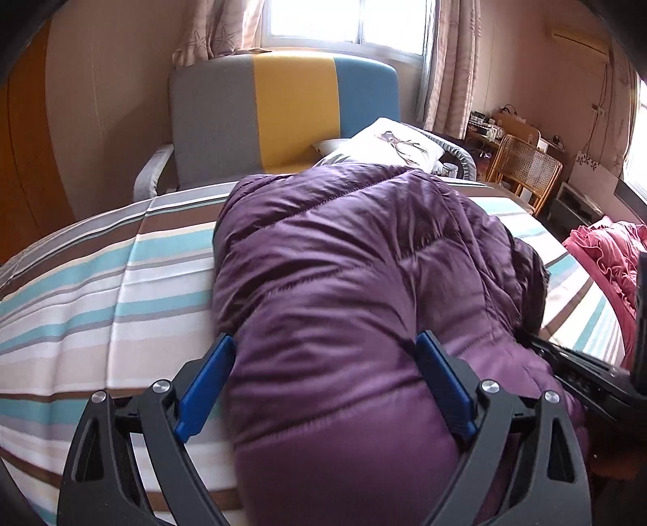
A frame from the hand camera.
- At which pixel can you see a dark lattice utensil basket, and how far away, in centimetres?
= No dark lattice utensil basket visible
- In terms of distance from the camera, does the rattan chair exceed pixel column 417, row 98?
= No
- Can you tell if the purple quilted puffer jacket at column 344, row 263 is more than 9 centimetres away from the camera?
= Yes
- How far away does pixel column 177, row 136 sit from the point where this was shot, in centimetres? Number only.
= 78.2
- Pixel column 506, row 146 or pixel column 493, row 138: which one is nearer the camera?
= pixel column 506, row 146
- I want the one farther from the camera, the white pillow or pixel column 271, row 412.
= white pillow
